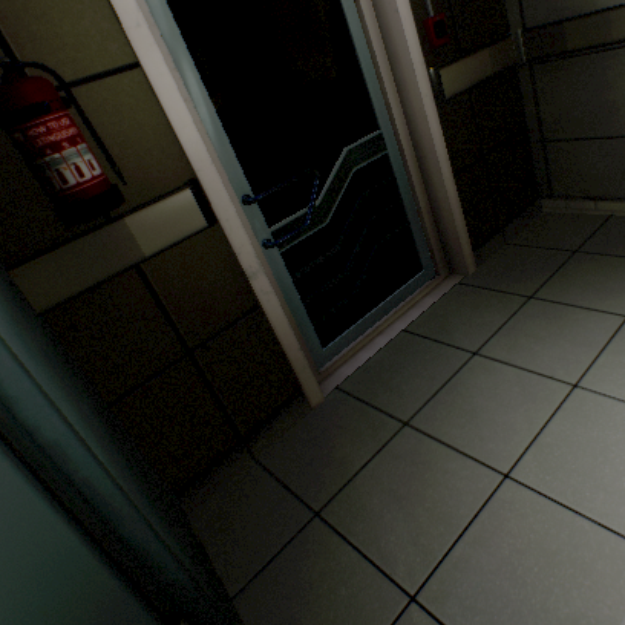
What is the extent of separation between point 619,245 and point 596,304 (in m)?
0.58

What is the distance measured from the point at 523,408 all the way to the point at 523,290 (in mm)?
878

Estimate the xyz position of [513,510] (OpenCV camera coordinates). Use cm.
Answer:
(66, 64, 157)

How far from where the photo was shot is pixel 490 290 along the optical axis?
8.72ft

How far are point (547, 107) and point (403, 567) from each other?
266cm

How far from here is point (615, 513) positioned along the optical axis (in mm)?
1418

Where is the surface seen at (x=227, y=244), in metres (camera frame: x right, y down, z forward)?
(-0.32, -0.28, 2.02)

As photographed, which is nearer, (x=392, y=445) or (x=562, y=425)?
(x=562, y=425)

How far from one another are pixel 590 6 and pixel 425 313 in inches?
73.2

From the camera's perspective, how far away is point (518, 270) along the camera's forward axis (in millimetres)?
2715

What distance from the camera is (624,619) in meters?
1.21

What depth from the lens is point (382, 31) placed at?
232 cm

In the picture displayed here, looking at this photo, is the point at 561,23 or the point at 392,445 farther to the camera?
the point at 561,23

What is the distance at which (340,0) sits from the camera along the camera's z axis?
222 centimetres

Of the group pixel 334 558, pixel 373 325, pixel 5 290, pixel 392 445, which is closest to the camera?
pixel 5 290

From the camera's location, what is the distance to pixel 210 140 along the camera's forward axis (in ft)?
6.69

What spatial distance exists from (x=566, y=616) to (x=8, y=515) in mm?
1310

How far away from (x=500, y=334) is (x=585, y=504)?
38.2 inches

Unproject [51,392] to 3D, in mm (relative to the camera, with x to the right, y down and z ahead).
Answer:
(-500, 151, 1066)

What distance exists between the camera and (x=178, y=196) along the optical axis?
1828mm

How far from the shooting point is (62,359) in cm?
152

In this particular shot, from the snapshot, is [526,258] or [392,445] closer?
[392,445]

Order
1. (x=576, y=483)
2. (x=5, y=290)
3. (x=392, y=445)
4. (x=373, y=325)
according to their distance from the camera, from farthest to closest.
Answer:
(x=373, y=325) → (x=392, y=445) → (x=576, y=483) → (x=5, y=290)
